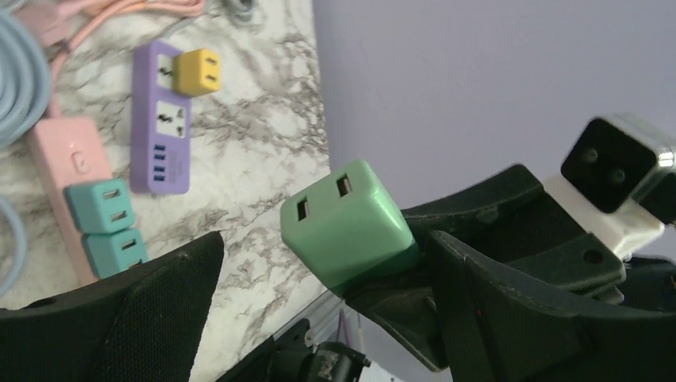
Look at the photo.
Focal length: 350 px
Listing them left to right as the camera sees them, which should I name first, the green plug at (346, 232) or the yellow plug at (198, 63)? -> The yellow plug
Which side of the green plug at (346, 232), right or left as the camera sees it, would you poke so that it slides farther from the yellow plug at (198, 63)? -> Left
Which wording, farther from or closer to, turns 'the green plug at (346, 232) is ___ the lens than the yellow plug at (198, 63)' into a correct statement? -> Closer to
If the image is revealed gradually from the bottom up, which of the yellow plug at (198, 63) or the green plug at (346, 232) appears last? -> The yellow plug
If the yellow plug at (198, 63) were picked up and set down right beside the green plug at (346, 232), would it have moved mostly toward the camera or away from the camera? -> Toward the camera
